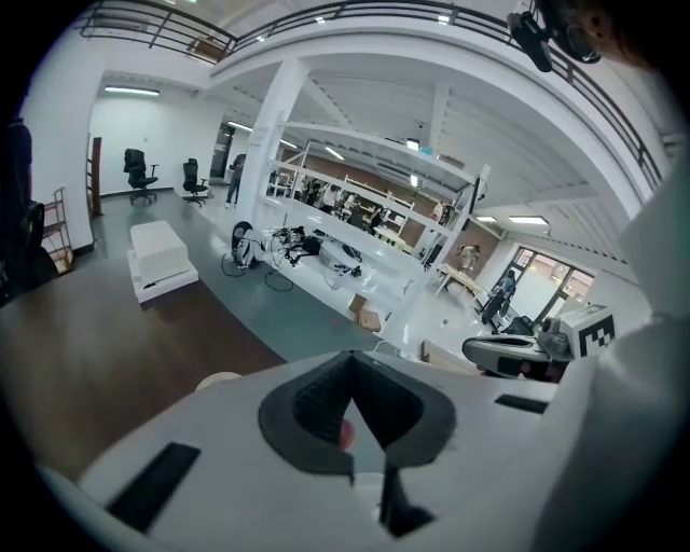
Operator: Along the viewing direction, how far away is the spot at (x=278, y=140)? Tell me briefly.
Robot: The camera is 1.48 meters from the spot at (x=278, y=140).
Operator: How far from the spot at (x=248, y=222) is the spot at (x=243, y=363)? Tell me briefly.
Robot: roughly 1.91 meters
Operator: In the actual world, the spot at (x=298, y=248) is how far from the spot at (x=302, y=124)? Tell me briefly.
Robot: About 1.29 meters.
